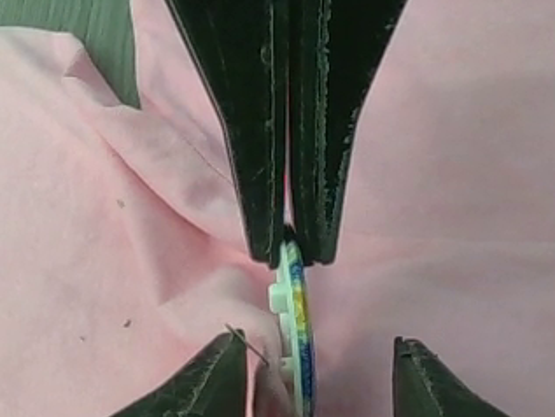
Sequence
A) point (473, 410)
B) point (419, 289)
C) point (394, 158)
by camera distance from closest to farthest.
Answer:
point (473, 410) < point (419, 289) < point (394, 158)

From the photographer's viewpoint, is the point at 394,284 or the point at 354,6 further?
the point at 394,284

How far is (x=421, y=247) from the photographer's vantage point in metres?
0.218

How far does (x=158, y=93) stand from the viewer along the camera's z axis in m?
0.269

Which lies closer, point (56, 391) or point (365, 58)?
point (365, 58)

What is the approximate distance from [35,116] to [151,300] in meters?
0.096

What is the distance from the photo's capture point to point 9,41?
0.302 metres

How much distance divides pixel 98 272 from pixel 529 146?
0.504 feet

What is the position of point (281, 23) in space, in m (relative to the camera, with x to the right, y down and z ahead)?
(0.001, -0.027, 0.102)

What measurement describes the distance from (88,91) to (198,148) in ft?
0.170

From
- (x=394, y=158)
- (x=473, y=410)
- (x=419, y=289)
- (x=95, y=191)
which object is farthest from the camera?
(x=95, y=191)

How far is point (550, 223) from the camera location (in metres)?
0.210

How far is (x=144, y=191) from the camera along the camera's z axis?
24.4cm

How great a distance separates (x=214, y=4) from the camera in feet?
0.319

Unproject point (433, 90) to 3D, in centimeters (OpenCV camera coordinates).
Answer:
(5.5, -4.2, 24.3)

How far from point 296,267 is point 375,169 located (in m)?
0.104

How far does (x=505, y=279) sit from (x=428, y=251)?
26 mm

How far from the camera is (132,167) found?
255 millimetres

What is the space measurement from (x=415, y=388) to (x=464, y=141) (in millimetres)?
137

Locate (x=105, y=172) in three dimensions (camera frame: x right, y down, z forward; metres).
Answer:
(-0.062, -0.013, 0.259)

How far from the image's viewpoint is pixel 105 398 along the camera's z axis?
0.731 ft

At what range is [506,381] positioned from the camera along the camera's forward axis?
0.191 meters

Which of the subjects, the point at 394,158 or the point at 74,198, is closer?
the point at 394,158
